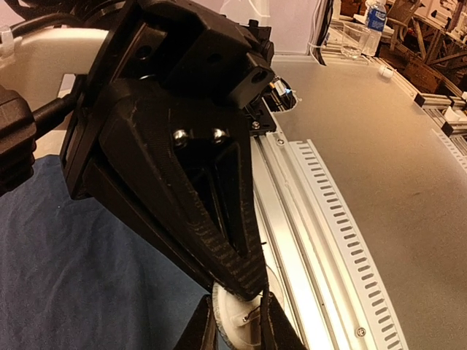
The camera sees the point at (x=232, y=312) at a depth of 8 centimetres.
